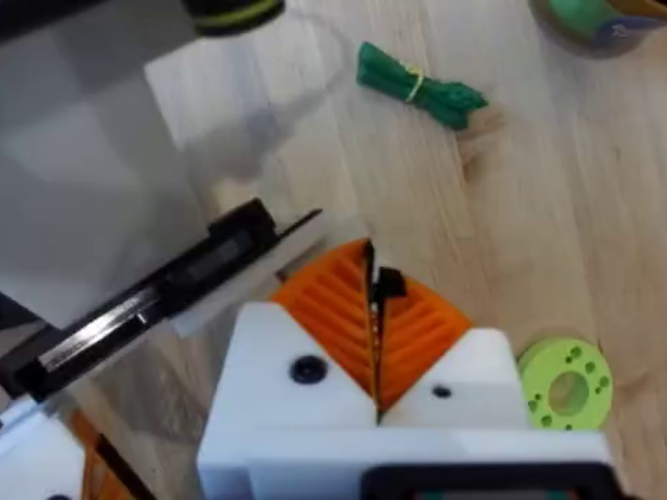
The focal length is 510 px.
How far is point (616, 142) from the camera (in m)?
0.442
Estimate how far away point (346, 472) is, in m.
0.114
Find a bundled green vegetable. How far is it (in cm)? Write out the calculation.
Position in the image: (449, 99)
Opposite edges: (359, 58), (469, 112)
Apparent size = sqrt((469 - 359)^2 + (112 - 58)^2) = 123 px
Physical size ≈ 9.1 cm
Distance = focal length * physical size / apparent size = 510 * 9.1 / 123 = 37.7 cm
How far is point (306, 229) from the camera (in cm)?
19.9
